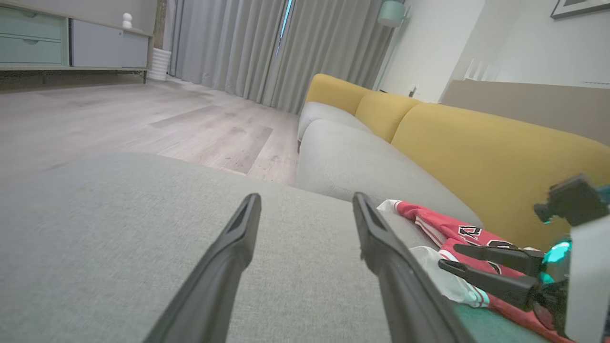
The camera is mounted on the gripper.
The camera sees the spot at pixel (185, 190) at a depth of 0.33 m.
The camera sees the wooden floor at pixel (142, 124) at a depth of 1.44 m.
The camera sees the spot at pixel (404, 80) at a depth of 2.44 m.
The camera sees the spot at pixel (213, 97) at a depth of 2.81 m.
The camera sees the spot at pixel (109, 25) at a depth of 1.72 m.
